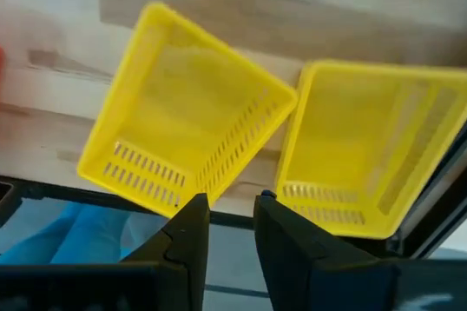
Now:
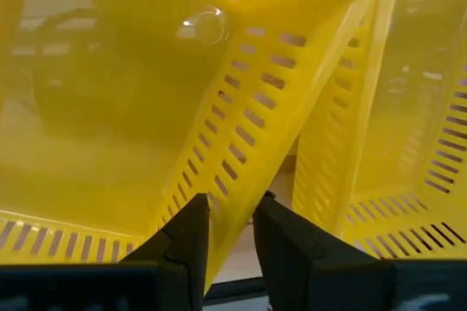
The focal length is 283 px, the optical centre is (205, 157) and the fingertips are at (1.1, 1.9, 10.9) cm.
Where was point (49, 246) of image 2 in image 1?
[148, 167]
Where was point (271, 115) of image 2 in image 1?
[256, 133]
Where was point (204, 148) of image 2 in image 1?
[230, 138]
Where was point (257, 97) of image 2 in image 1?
[255, 123]
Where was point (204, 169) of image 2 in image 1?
[227, 148]
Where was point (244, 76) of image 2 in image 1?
[254, 112]
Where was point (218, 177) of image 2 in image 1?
[231, 155]
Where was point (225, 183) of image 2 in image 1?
[233, 159]
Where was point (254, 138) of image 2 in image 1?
[248, 141]
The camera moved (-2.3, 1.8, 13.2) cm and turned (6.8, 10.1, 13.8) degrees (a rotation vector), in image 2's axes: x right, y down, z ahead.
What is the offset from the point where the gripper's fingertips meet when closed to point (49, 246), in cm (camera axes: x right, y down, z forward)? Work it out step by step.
Same point in image 1: (148, 167)
Lens distortion: small
Corrected for the turn = (148, 167) rotated by (-6.8, -10.1, -13.8) degrees = (101, 223)
Shift in x = 101 - 49 = 52 px
Pixels from centre = 101 - 205 = -104 px
Depth = (focal length × move right - pixels from centre × move ahead) / shift = (283 × (-2.3) - (-104) × 13.2) / 52 = (-650.9 - (-1372.8)) / 52 = 721.9 / 52 = 13.9 cm
Right of the camera = (x - centre x) × depth / focal length = (49 - 205) × 13.9 / 283 = -7.7 cm
Down from the camera = (y - centre y) × depth / focal length = (246 - 157) × 13.9 / 283 = 4.4 cm
Offset = (right, down, depth) - fingertips = (-7.7, 4.4, 13.9) - (1.1, 1.9, 10.9) = (-8.8, 2.5, 3.0) cm
Would closing now pinch that exact spot? no
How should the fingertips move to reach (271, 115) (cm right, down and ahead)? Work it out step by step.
Same point in image 1: (256, 133)
Lens distortion: small
Corrected for the turn = (256, 133) rotated by (-6.8, -10.1, -13.8) degrees = (203, 161)
Shift in x = 203 - 271 = -68 px
Pixels from centre = 203 - 205 = -2 px
Depth = (focal length × move right - pixels from centre × move ahead) / shift = (283 × (-2.3) - (-2) × 13.2) / (-68) = (-650.9 - (-26.4)) / (-68) = -624.5 / (-68) = 9.2 cm
Right of the camera = (x - centre x) × depth / focal length = (271 - 205) × 9.2 / 283 = 2.1 cm
Down from the camera = (y - centre y) × depth / focal length = (115 - 157) × 9.2 / 283 = -1.4 cm
Offset = (right, down, depth) - fingertips = (2.1, -1.4, 9.2) - (1.1, 1.9, 10.9) = (1.0, -3.3, -1.7) cm
Would closing now pinch that exact spot? no
